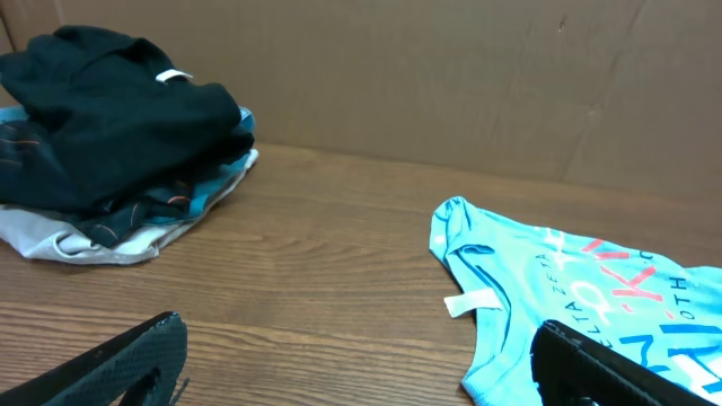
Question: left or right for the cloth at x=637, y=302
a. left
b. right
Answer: b

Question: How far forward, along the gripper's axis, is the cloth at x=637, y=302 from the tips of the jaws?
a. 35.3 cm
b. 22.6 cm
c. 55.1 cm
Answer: b

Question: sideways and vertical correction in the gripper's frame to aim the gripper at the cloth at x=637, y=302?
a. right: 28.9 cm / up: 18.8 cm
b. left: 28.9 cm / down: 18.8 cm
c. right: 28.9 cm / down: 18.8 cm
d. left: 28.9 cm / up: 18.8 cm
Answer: c

